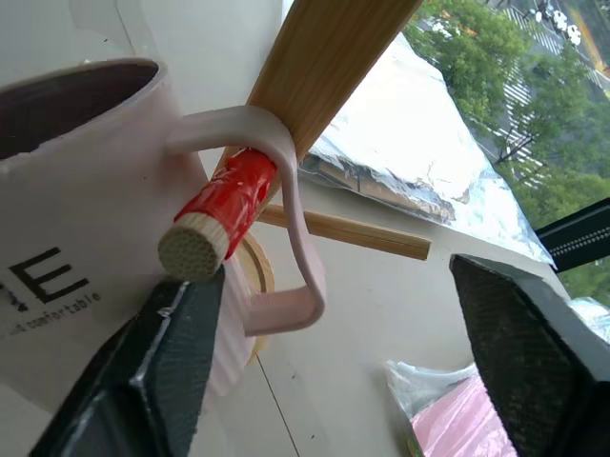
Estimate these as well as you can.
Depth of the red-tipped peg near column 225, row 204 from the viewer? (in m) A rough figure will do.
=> About 0.07 m from the camera.
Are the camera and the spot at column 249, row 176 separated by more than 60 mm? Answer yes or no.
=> yes
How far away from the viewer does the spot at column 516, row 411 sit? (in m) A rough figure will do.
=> Roughly 0.07 m from the viewpoint.
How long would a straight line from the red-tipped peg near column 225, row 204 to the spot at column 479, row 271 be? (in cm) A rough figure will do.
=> I get 6 cm.
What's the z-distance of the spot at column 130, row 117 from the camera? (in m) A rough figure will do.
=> It's about 0.07 m away.
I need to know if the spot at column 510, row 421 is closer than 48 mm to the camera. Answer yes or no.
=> no
